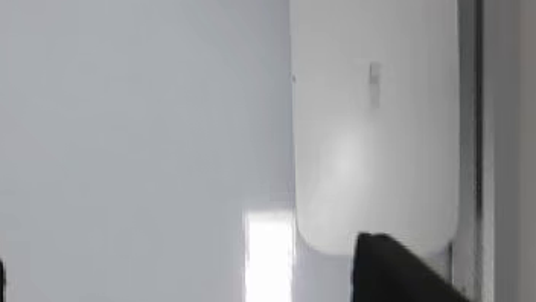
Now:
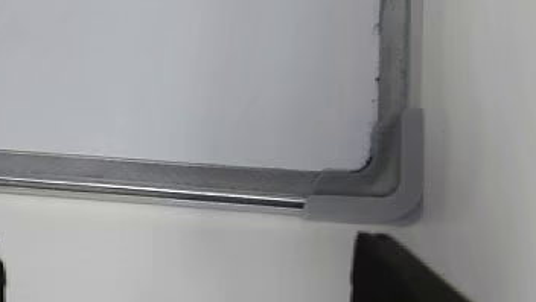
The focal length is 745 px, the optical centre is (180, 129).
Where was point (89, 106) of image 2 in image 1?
out of view
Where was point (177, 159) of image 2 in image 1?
out of view
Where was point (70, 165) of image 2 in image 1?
out of view
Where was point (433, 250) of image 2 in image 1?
out of view
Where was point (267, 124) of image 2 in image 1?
out of view
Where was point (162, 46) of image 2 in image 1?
out of view
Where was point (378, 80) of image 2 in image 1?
out of view
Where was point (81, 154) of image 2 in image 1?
out of view
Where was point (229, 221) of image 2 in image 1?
out of view
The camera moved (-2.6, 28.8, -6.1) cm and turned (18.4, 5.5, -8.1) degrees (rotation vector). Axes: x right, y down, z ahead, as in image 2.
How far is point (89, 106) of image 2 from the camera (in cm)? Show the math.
Same point in image 1: out of view, so can't triangulate
Depth by eye: about 32.5 cm
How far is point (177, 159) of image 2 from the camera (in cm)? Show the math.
Same point in image 1: out of view, so can't triangulate
Depth by eye: about 31.4 cm
